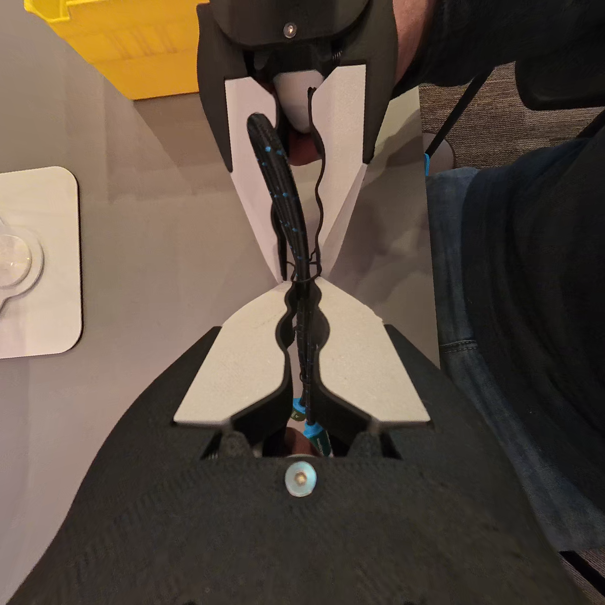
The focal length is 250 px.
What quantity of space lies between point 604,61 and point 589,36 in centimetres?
2.4

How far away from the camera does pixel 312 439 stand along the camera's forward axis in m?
0.17

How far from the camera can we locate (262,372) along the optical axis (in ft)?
0.25

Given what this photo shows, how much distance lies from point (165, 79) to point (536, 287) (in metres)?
0.45

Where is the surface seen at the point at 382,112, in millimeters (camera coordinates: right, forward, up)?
(37, 118, 88)

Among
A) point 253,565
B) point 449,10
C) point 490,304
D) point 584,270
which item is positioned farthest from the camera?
point 490,304

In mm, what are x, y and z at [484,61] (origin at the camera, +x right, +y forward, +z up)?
(136, 189, 179)

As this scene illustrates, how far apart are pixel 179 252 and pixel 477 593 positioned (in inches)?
12.95

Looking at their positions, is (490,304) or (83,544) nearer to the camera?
(83,544)

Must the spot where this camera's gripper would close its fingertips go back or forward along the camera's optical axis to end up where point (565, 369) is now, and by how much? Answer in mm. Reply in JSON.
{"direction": "forward", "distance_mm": 92}

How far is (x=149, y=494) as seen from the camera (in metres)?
0.05

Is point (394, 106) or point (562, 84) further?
point (394, 106)

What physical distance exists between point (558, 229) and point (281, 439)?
0.31 meters

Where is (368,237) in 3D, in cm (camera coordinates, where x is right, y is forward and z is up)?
(7.4, 28.6, 7.4)

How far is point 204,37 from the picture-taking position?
0.393 feet

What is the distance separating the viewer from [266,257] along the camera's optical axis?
5.72 inches

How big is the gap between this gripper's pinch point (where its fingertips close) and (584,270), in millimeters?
243

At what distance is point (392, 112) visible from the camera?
29.3 cm

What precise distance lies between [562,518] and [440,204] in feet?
1.18

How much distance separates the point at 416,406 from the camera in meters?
0.07

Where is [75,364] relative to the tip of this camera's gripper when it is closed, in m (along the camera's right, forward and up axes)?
(-0.266, 0.155, -0.083)

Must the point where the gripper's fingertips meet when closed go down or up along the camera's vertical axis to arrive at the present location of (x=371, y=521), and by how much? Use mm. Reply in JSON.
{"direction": "down", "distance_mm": 48}

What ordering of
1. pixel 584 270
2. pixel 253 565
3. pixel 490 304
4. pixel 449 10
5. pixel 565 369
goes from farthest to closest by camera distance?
1. pixel 490 304
2. pixel 565 369
3. pixel 584 270
4. pixel 449 10
5. pixel 253 565

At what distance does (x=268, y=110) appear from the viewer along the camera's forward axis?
12.3 centimetres

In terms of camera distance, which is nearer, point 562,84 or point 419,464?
point 419,464

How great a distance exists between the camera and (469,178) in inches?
13.39

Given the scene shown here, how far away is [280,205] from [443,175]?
13.50 inches
